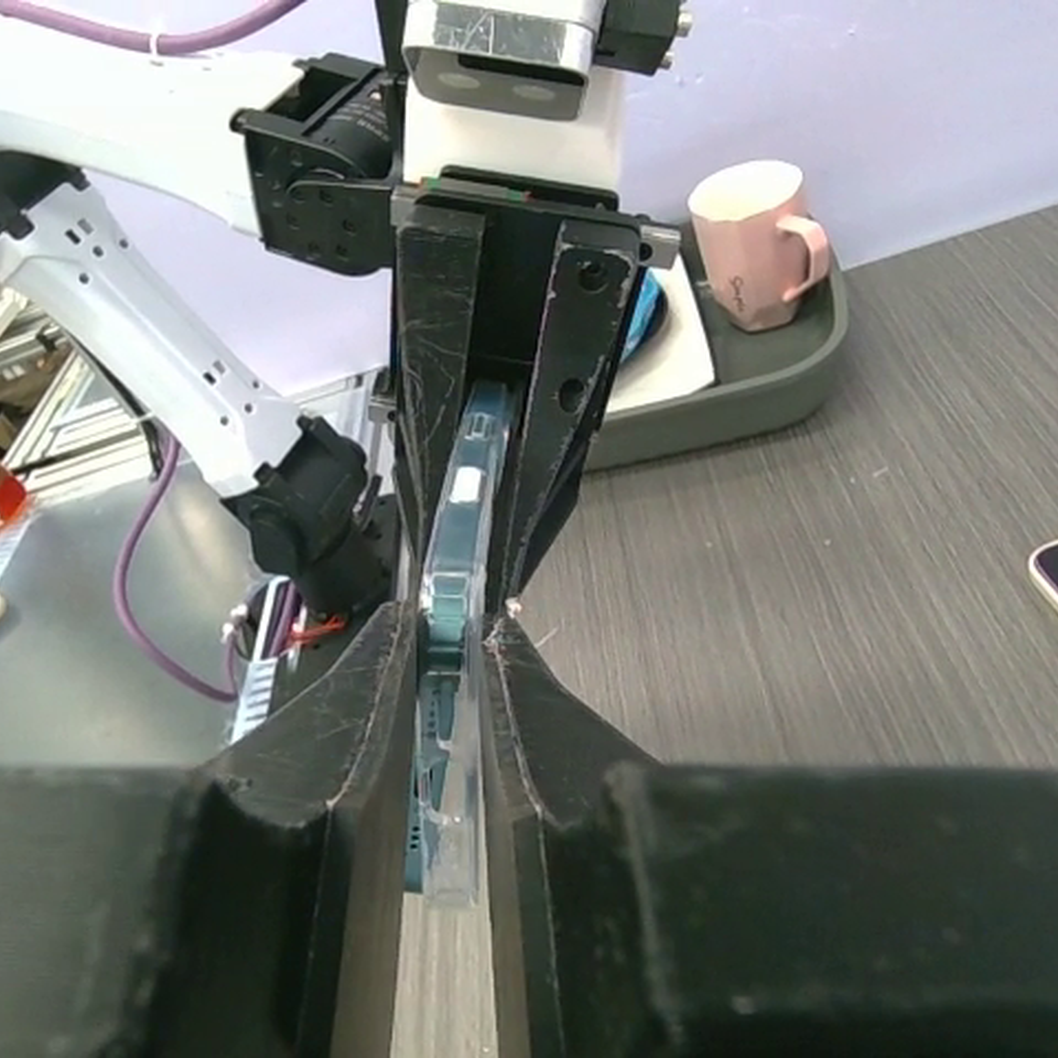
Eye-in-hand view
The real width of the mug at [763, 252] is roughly 88 millimetres.
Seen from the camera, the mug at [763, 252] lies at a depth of 631 millimetres.
